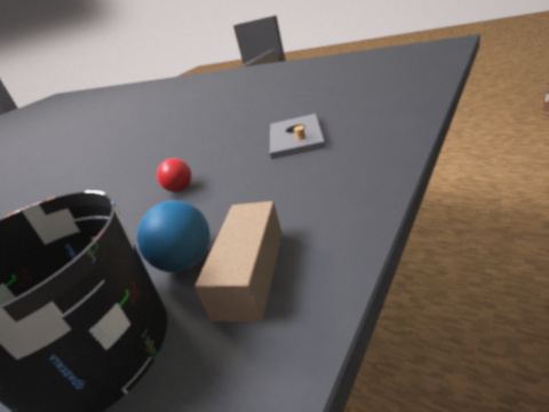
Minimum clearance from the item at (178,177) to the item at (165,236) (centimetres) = 10.1
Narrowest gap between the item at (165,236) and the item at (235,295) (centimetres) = 1.6
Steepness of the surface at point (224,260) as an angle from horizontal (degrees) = 0
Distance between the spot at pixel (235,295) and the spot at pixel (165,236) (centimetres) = 7.9
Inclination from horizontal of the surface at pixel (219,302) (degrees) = 90
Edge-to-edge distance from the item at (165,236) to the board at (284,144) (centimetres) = 16.6
